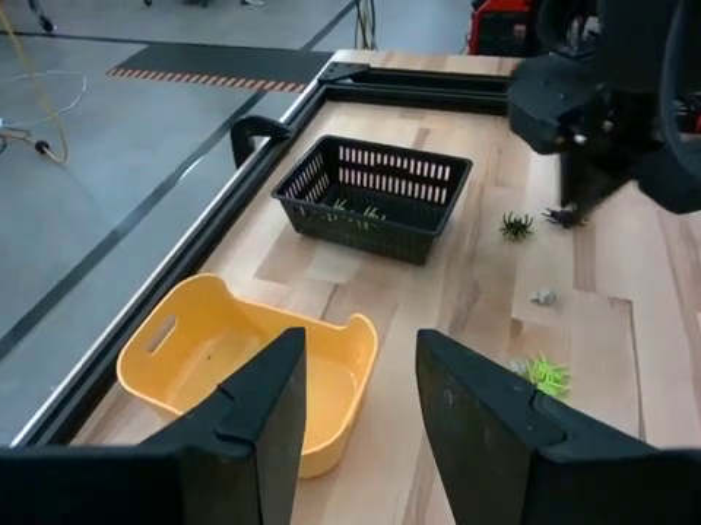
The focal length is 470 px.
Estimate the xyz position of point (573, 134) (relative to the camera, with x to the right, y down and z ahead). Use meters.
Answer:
(0.143, -0.082, 0.314)

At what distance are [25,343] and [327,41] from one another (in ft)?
8.039

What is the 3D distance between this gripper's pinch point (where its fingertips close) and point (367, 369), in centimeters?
17.6

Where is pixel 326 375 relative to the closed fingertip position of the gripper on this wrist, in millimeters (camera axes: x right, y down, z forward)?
(-21, 61, 229)

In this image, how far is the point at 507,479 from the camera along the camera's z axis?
6.7cm

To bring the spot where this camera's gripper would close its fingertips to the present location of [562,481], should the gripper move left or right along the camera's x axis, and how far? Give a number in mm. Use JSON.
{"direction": "right", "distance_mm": 21}

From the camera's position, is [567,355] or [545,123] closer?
[545,123]

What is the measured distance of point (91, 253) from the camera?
1.686 metres

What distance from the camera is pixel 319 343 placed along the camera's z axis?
1.118 ft

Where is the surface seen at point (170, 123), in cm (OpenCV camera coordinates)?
(-91.9, -70.9, 235.0)

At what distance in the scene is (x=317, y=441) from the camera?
306 mm

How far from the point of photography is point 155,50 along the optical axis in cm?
309.4

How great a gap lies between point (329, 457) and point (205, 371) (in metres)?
0.127

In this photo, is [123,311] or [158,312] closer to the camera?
[158,312]

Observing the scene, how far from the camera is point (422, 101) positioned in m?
0.620

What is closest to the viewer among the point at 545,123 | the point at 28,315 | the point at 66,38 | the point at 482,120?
the point at 545,123

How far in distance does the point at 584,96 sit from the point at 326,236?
23.1 centimetres

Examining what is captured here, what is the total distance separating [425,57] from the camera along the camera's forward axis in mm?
716

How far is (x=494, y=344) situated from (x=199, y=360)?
0.222 meters

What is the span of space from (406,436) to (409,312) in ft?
0.343

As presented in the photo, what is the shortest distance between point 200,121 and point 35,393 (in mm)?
1526

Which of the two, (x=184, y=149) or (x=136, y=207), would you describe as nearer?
(x=136, y=207)

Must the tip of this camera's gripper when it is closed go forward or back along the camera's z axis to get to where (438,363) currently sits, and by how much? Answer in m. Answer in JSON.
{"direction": "back", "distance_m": 0.020}

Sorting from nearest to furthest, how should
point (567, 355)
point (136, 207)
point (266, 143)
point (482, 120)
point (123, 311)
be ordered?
1. point (567, 355)
2. point (123, 311)
3. point (266, 143)
4. point (482, 120)
5. point (136, 207)

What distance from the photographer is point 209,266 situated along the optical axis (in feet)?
1.420

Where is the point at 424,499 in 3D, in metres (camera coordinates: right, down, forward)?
(0.043, 0.141, 0.282)

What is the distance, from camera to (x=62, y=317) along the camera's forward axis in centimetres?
147.1
